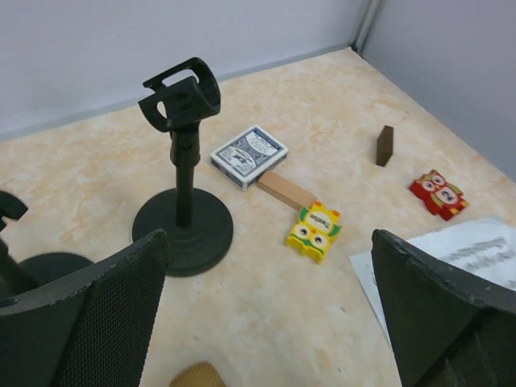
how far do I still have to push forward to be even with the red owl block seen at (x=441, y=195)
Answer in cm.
22.5 cm

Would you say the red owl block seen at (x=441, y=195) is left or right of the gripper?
right

